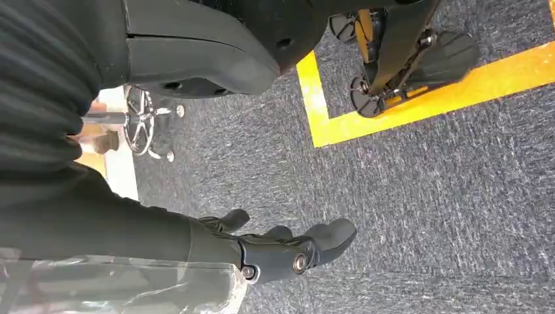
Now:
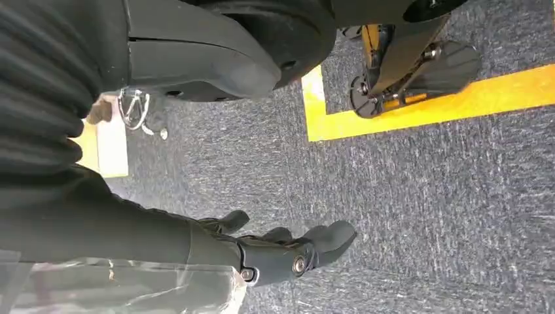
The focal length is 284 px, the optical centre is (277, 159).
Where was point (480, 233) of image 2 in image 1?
[502, 221]
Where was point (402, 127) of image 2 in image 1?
[407, 122]
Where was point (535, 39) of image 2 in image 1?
[531, 19]
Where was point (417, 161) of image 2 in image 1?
[427, 155]
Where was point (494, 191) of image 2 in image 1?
[511, 177]
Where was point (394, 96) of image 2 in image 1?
[395, 91]
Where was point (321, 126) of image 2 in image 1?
[325, 131]
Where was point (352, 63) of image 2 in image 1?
[349, 65]
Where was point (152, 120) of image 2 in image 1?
[158, 145]
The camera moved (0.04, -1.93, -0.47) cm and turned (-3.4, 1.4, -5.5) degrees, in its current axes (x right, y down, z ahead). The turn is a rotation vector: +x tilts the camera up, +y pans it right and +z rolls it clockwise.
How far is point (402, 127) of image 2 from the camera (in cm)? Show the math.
Match in image 1: (407, 122)
Lens distortion: small
Corrected for the turn = (407, 122) rotated by (3.4, -1.4, 5.5) degrees = (403, 118)
Parallax in y = 118 - 127 = -9 px, too small to triangulate
Depth ≈ 60.1 cm
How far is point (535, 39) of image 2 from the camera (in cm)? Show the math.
Match in image 1: (531, 19)
Lens distortion: small
Corrected for the turn = (531, 19) rotated by (3.4, -1.4, 5.5) degrees = (539, 26)
Parallax in y = 26 - 39 = -13 px
Pixels from centre = 26 - 159 = -133 px
Depth = (focal length * move down - pixels from centre * move ahead) / parallax = (284 * (-1.93) - (-133) * (-0.47)) / (-13) = (-548.12 - 62.51) / (-13) = -610.63 / (-13) = 47.0 cm
